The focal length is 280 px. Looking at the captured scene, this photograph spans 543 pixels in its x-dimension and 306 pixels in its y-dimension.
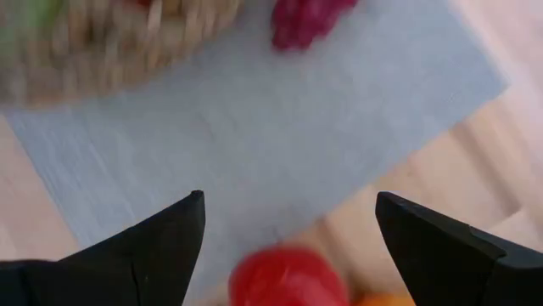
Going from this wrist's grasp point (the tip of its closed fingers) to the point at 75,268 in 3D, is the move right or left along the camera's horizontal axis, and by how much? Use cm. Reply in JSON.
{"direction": "left", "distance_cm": 4.2}

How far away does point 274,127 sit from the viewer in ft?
0.71

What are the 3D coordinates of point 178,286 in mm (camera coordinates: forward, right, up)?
(81, -27, -39)

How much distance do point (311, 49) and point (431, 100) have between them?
0.335 feet

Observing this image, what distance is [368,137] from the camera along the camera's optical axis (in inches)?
8.45

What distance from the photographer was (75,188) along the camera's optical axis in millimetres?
220

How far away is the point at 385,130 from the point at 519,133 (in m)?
0.10

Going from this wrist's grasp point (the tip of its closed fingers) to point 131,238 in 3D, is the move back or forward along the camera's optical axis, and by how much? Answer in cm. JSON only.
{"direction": "back", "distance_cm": 4.2}

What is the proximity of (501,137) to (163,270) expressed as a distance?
0.25 meters

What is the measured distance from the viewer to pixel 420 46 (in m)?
0.22

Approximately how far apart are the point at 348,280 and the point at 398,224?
0.14 meters

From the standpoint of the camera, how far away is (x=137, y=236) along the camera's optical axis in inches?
2.69

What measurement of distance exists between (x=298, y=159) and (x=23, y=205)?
0.738 feet

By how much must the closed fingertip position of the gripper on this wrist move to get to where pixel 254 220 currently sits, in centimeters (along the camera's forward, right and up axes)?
(10.6, -2.3, -3.3)

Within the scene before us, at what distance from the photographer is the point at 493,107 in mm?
211

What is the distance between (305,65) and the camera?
8.61 inches

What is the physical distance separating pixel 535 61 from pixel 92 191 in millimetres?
361

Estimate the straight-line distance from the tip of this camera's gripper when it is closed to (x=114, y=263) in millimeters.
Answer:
68

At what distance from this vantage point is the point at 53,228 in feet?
0.72

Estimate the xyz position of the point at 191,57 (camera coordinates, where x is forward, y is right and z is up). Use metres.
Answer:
(0.222, -0.063, 0.079)

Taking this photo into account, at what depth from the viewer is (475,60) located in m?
0.21

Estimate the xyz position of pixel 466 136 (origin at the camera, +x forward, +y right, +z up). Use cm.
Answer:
(21.2, 15.3, 1.4)
